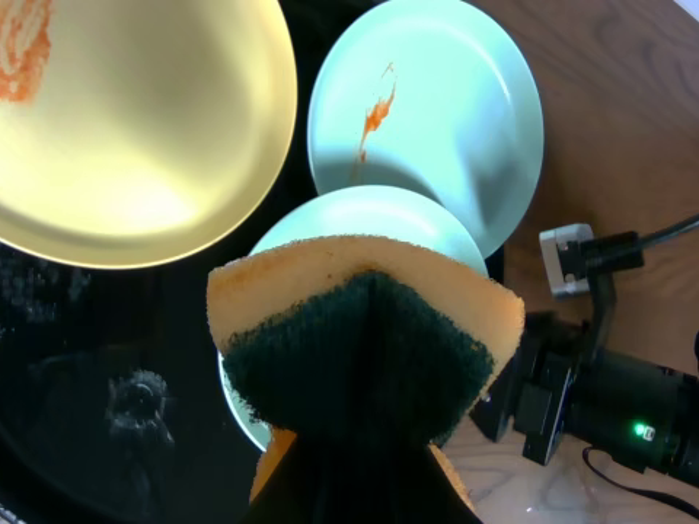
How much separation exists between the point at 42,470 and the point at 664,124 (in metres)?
0.671

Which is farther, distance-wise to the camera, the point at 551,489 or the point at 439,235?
the point at 551,489

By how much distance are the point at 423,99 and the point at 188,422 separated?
0.259m

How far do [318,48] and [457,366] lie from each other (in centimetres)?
27.7

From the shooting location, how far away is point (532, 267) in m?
0.433

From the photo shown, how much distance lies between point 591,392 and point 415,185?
0.174 metres

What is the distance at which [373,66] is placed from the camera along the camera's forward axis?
306mm

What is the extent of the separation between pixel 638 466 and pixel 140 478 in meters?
0.274

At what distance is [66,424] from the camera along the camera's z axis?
0.242 metres

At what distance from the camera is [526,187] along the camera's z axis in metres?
0.361

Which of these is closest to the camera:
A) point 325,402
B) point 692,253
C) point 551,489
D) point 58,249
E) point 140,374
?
point 325,402

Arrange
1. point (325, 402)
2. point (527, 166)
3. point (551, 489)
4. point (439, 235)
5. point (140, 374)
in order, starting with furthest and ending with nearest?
point (551, 489) → point (527, 166) → point (439, 235) → point (140, 374) → point (325, 402)

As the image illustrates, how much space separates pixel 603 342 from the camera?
10.89 inches

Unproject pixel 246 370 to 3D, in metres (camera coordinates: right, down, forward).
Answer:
(-0.017, 0.018, 0.078)

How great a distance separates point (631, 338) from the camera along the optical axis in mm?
522

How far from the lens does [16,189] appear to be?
21.6 centimetres

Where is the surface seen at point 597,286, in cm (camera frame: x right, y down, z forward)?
(14.4, 1.4, 27.1)

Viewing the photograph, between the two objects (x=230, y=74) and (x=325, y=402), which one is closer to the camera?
(x=325, y=402)

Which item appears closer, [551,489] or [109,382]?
[109,382]

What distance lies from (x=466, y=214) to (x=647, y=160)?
317 millimetres

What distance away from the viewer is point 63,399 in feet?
0.792

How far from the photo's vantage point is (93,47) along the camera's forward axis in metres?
0.226

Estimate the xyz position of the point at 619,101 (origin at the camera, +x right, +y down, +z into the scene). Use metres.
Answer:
(0.291, -0.173, 0.501)
